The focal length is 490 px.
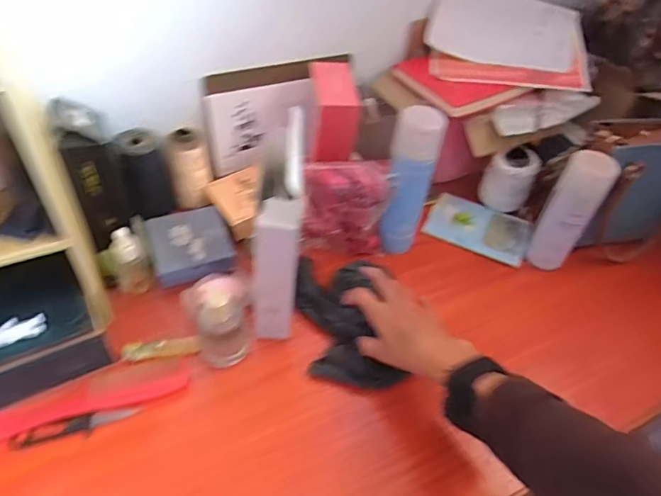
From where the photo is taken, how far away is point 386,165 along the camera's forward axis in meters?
0.565

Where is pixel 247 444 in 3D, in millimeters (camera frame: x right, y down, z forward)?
(-85, 200, 493)

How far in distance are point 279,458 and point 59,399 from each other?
0.748 ft

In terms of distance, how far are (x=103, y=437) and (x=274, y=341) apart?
0.192m

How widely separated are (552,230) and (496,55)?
1.233 feet

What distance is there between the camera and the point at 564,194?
58.9 cm

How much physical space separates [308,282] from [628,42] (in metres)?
0.546

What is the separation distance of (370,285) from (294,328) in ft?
0.330

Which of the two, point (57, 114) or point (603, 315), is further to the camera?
point (603, 315)

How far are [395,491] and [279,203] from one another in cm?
30.0

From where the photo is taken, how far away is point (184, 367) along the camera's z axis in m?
0.522

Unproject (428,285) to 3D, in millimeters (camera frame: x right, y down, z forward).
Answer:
(166, 63, 823)

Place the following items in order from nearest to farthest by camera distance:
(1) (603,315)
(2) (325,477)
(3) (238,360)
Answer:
(2) (325,477), (3) (238,360), (1) (603,315)

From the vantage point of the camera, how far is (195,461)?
488 millimetres

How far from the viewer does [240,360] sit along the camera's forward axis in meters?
0.534

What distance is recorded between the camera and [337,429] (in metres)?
0.498

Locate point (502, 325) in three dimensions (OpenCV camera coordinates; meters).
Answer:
(0.270, 0.122, 0.762)

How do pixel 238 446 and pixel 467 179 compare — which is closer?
pixel 238 446

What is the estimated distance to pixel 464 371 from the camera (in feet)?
1.444

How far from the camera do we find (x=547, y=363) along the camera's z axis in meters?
0.739

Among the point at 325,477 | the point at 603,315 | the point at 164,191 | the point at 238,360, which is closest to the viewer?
the point at 325,477

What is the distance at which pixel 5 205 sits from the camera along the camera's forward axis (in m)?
0.473

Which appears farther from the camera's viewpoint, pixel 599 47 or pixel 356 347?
pixel 599 47
